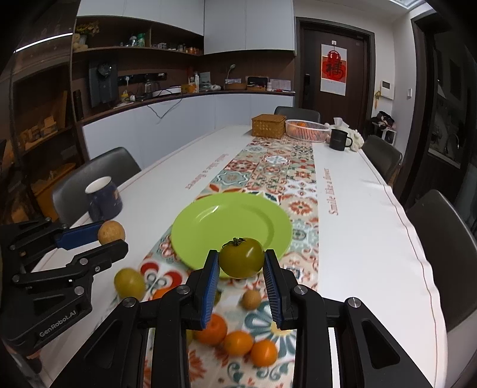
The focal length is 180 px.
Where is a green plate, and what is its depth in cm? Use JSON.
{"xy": [216, 218], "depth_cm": 36.5}
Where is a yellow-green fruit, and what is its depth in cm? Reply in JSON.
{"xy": [130, 283], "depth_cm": 19.9}
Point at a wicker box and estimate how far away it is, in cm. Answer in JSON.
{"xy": [265, 126], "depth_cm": 86.4}
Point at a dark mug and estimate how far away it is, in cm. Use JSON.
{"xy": [105, 201], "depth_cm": 34.0}
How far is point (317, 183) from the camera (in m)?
0.502
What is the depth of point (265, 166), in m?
0.589
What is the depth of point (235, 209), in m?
0.388
